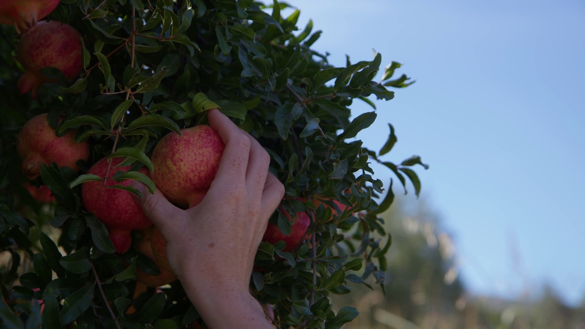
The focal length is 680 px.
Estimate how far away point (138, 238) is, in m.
0.713
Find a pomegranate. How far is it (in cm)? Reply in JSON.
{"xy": [114, 204], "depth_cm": 66.7}
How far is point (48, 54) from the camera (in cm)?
70.4
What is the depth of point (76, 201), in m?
0.676
